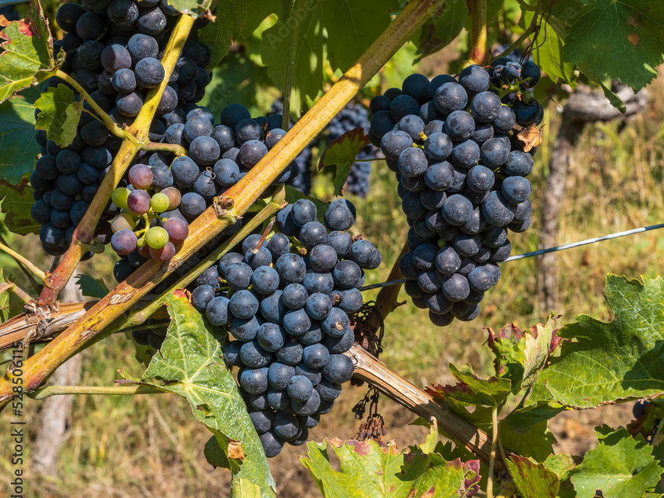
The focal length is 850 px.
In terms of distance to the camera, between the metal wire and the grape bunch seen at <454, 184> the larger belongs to the metal wire.
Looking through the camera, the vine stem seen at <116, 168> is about 0.424 m away.
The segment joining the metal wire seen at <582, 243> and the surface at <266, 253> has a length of 0.211 m.
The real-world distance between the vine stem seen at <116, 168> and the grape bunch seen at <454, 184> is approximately 0.171 m.
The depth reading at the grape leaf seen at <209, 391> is 0.446 m.
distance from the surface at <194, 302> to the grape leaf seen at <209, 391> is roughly 0.048 m
